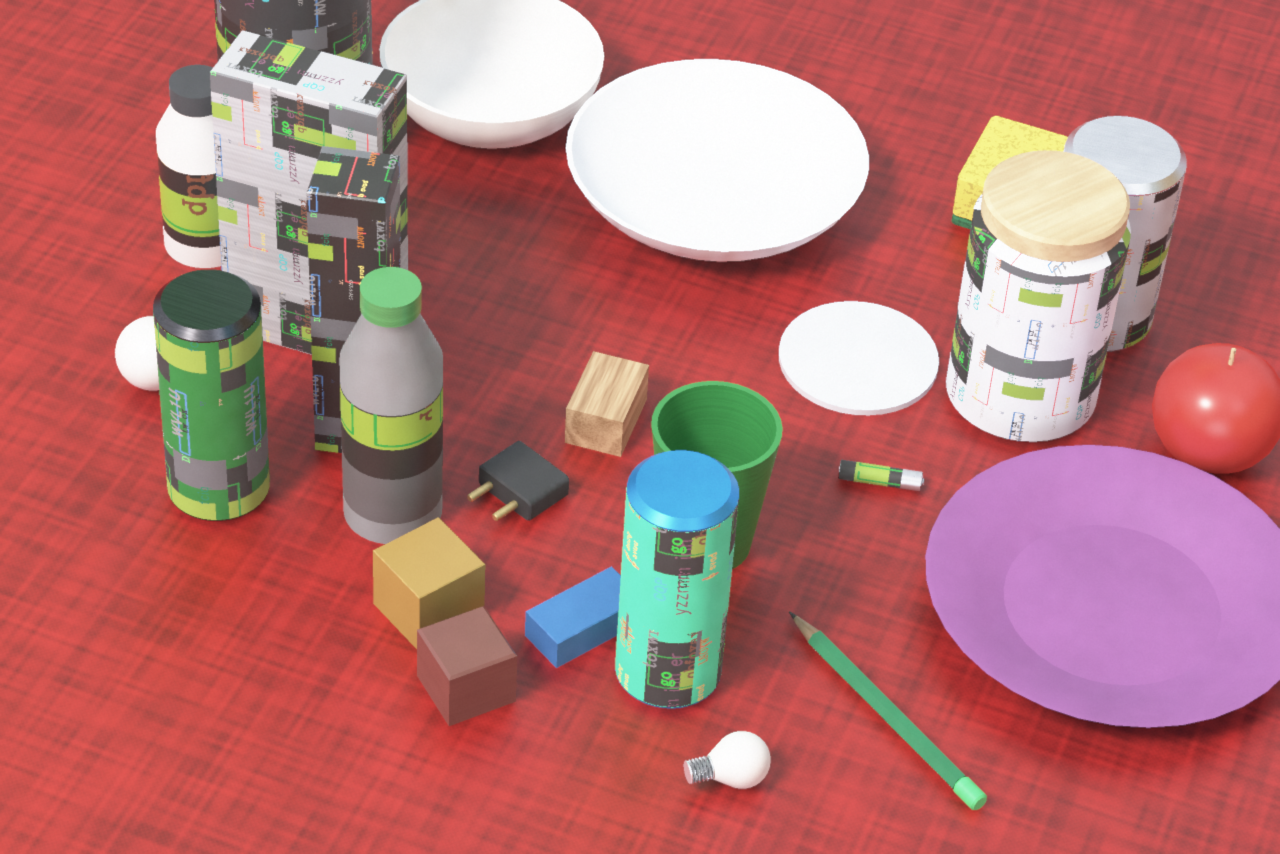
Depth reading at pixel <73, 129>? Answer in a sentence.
Pixel <73, 129> sits 1.83 m from the camera.
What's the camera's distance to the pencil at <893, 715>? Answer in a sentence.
From the lens, the pencil at <893, 715> is about 1.53 m away.
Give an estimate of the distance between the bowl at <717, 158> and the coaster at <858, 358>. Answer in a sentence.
The real-world distance between the bowl at <717, 158> and the coaster at <858, 358> is approximately 0.19 m.
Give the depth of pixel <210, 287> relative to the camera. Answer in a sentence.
From the lens, pixel <210, 287> is about 1.54 m away.
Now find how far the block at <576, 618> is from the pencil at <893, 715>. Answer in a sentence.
The estimated distance from the block at <576, 618> to the pencil at <893, 715> is 0.16 m.
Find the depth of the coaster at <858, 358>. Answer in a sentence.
The coaster at <858, 358> sits 1.72 m from the camera.
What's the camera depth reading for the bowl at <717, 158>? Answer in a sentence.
The estimated depth of the bowl at <717, 158> from the camera is 1.84 m.
